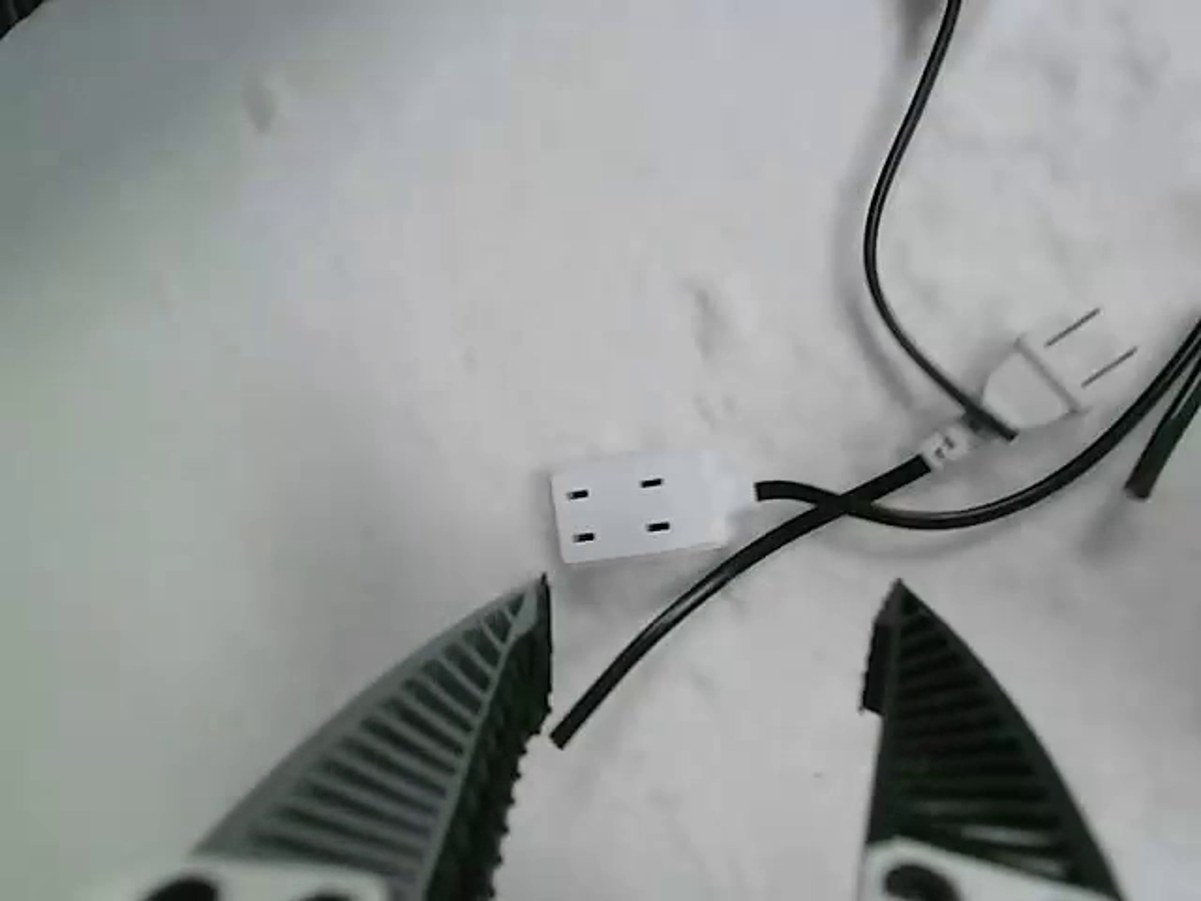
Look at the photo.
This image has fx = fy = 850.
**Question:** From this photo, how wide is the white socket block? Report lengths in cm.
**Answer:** 2.7

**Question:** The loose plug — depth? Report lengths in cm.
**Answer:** 21.0

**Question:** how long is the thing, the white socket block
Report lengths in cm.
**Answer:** 5.6

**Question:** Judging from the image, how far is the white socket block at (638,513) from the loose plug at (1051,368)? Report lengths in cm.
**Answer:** 10.9

